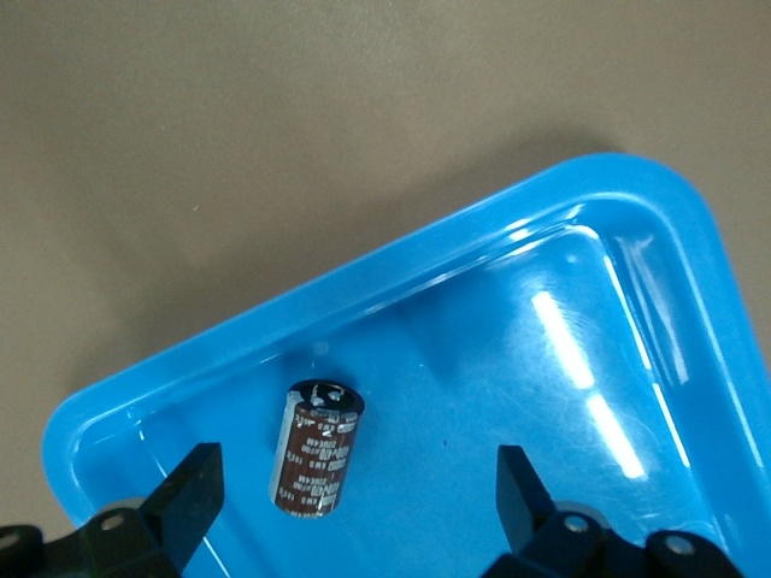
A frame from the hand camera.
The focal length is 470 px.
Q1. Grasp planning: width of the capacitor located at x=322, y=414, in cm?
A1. 3 cm, roughly.

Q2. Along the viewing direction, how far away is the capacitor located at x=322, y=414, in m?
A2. About 0.17 m.

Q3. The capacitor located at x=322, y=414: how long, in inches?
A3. Maybe 2 in.

